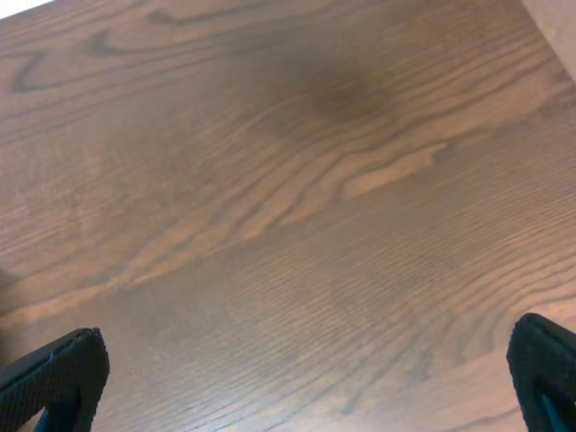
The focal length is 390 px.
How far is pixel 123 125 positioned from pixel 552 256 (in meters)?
0.450

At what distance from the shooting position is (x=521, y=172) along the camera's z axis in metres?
0.382

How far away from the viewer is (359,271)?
36.8 cm

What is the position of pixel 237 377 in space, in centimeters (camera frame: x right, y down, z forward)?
(-4.6, 14.6, 35.3)

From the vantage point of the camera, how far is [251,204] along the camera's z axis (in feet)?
1.271

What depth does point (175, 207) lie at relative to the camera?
0.391m

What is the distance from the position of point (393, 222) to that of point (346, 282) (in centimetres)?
7.4

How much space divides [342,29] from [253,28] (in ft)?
0.324

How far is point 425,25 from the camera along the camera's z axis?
42.4 cm

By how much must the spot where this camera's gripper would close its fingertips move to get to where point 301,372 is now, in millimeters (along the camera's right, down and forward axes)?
(12, 107, 256)

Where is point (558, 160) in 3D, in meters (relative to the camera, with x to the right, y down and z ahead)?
(0.271, -0.056, 0.383)

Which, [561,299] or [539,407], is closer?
[539,407]

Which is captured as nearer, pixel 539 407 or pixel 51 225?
pixel 539 407

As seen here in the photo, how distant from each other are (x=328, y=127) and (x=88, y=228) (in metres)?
0.263

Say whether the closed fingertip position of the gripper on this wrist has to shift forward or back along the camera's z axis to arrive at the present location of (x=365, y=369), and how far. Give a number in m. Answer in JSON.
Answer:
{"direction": "forward", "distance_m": 0.254}

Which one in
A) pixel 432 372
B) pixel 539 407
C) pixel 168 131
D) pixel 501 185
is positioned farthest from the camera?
pixel 168 131

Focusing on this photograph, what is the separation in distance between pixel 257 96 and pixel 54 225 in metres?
0.245

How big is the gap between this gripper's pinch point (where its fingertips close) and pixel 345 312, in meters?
0.276

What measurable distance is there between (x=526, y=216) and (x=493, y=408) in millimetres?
179

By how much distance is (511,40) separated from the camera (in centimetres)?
41.5

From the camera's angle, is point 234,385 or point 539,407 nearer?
point 539,407

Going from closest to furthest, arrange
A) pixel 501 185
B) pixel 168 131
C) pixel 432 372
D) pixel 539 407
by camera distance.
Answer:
1. pixel 539 407
2. pixel 432 372
3. pixel 501 185
4. pixel 168 131

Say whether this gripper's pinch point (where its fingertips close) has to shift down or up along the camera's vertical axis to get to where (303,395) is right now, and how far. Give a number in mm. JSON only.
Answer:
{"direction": "down", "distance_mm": 125}

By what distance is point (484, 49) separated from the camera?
41.4 centimetres

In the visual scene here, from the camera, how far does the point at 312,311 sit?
36.2 centimetres

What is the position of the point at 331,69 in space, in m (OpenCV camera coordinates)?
(0.047, -0.158, 0.417)

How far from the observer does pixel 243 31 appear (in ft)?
1.419
